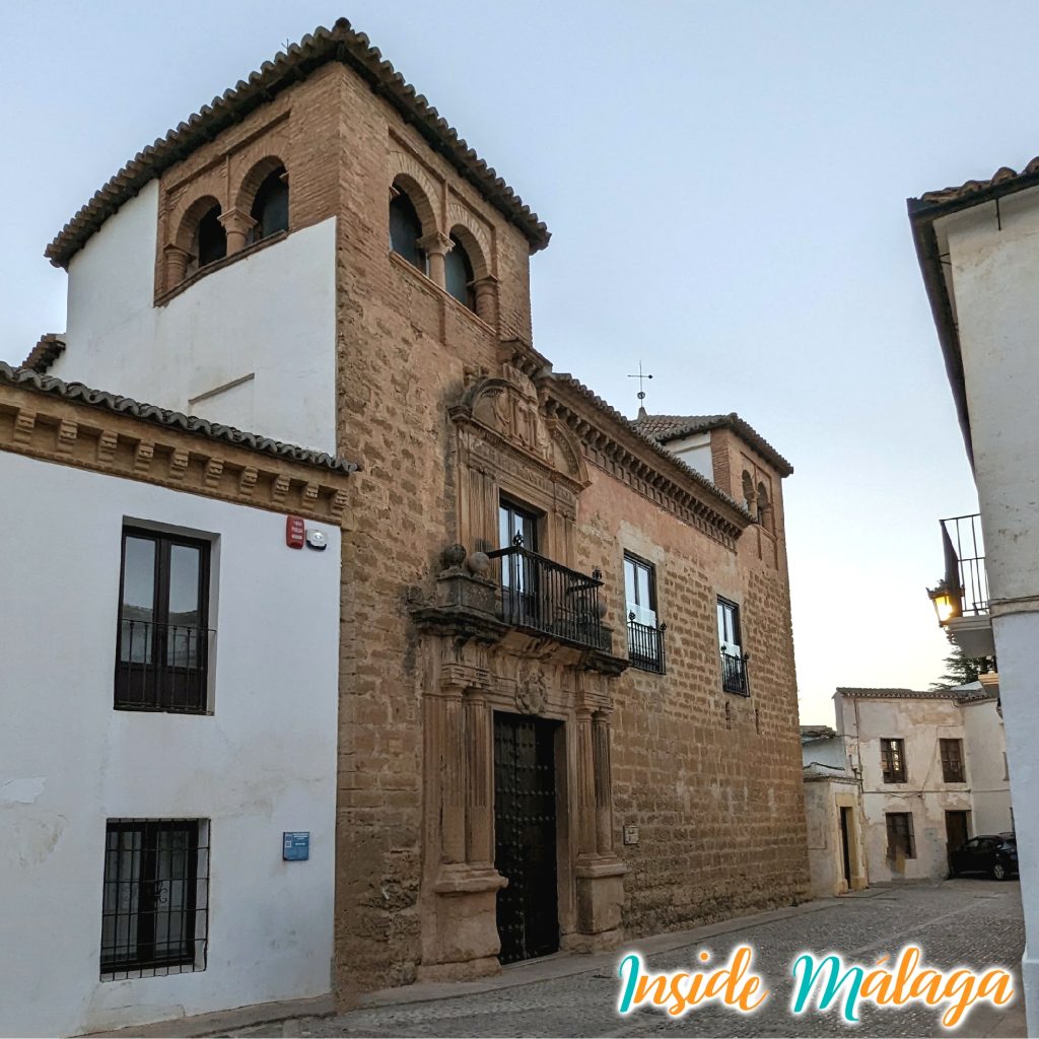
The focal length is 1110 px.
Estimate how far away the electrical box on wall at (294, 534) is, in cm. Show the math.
Opposite edges: (295, 516), (295, 549)
Real size ~ 29.2 cm
Apparent size = 549 - 516 = 33 px
Depth = focal length * real size / apparent size = 1110 * 29.2 / 33 = 982.2 cm
